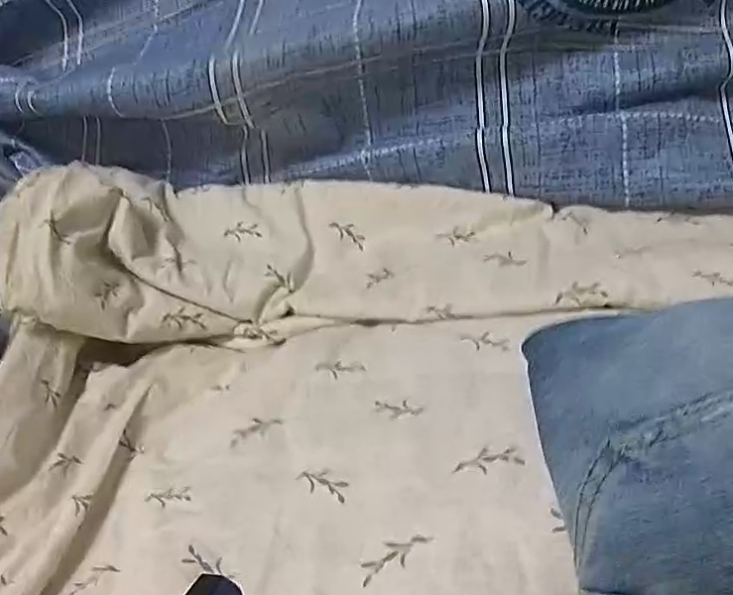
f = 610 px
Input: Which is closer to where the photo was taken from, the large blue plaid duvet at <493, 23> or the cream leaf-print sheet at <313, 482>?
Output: The cream leaf-print sheet
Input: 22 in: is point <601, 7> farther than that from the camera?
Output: No
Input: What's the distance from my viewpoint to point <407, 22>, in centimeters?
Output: 32.4 cm
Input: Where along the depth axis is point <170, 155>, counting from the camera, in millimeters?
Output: 394 mm
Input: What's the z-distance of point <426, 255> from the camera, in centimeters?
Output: 35.1 cm
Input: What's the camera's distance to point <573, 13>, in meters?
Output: 0.317 m
